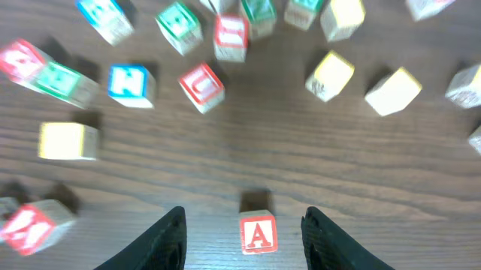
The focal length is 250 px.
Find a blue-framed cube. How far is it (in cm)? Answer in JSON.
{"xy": [129, 82], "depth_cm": 21.7}
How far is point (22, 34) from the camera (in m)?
0.247
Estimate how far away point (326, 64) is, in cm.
23.3
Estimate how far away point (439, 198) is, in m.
0.255
